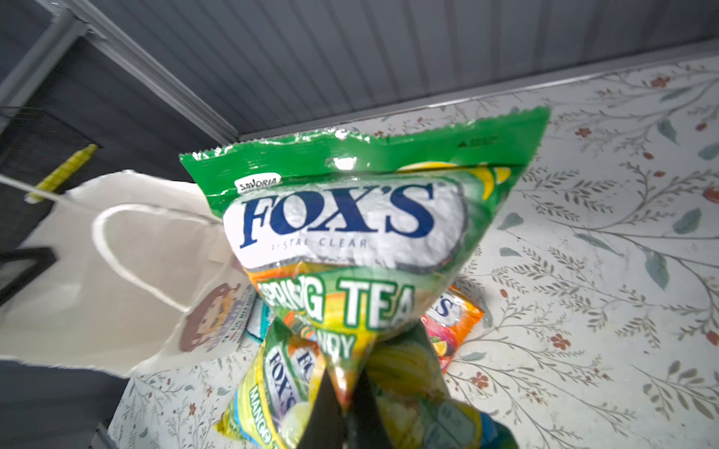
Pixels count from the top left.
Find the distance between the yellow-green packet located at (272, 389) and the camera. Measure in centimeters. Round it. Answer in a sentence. In this image, the depth of the yellow-green packet located at (272, 389) is roughly 10 centimeters.
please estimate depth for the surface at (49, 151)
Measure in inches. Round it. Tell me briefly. The depth of the surface at (49, 151) is 19 inches.
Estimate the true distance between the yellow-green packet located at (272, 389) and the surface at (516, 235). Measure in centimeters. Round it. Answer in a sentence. Measured in 3D, the distance from the yellow-green packet located at (272, 389) to the surface at (516, 235) is 33 centimeters.
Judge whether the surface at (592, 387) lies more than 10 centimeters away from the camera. Yes
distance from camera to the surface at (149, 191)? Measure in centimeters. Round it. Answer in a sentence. The surface at (149, 191) lies at roughly 27 centimeters from the camera.
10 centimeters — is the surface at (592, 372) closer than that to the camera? No
